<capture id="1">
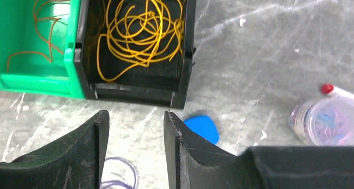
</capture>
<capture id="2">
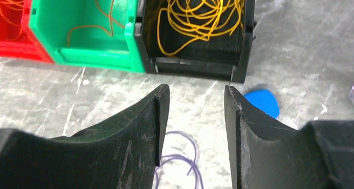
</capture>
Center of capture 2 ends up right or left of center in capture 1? Left
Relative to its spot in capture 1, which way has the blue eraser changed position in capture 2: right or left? Right
